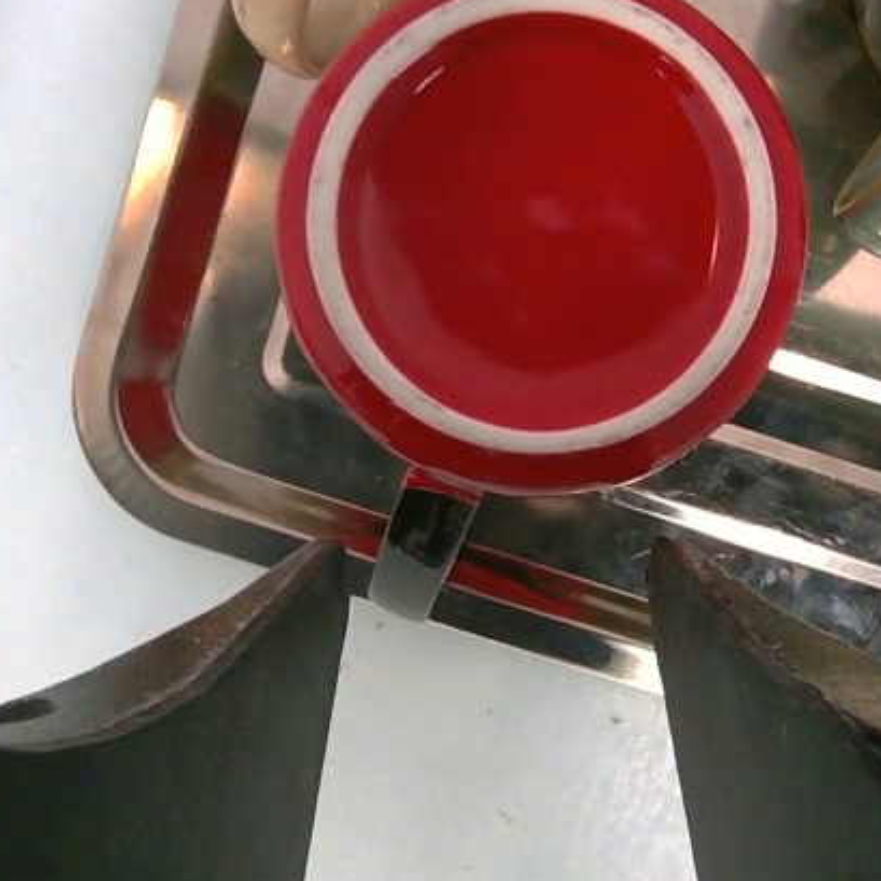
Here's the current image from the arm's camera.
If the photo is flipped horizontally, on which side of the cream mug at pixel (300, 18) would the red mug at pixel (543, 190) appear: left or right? left
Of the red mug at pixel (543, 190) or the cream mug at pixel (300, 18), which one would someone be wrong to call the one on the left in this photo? the red mug
